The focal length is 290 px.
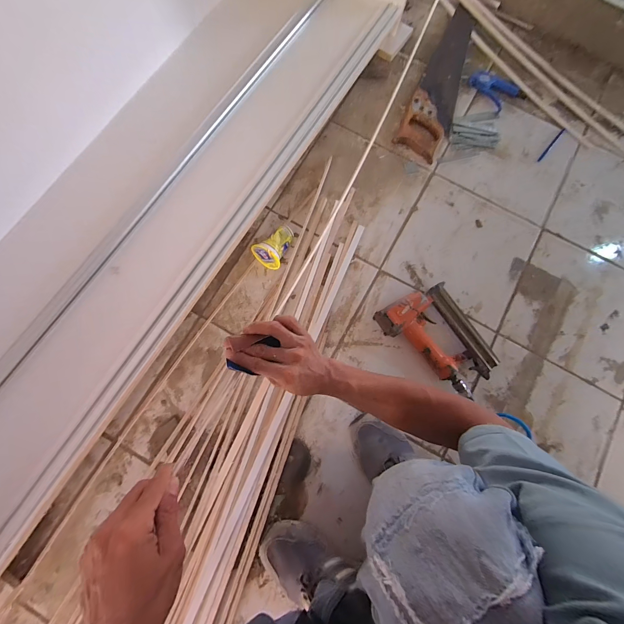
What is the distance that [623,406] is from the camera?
25.22 inches

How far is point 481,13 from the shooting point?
81.9 centimetres

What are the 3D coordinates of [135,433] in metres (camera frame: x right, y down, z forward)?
(-0.357, 0.245, 0.585)

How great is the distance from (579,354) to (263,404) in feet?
2.343

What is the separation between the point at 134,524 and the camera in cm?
25.5

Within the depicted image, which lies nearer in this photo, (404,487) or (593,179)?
(404,487)

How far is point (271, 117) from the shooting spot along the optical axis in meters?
0.652

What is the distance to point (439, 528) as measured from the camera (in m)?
0.188

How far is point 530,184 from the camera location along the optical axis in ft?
2.438

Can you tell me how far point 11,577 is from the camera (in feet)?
1.722

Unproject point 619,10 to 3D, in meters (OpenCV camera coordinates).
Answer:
(0.827, -0.811, 0.779)

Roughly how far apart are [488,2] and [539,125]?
410mm

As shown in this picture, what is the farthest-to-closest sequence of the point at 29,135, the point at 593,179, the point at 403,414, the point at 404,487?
the point at 593,179, the point at 29,135, the point at 403,414, the point at 404,487

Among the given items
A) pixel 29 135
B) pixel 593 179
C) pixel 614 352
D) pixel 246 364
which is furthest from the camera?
pixel 593 179

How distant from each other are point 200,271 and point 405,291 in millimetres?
452

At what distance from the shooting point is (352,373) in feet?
1.414

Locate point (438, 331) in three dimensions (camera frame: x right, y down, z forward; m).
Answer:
(0.282, 0.045, 0.646)

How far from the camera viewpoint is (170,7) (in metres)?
0.641

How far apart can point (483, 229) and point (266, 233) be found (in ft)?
1.740

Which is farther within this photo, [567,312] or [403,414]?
[567,312]

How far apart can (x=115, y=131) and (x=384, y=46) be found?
741 mm

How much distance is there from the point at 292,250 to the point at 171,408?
430mm
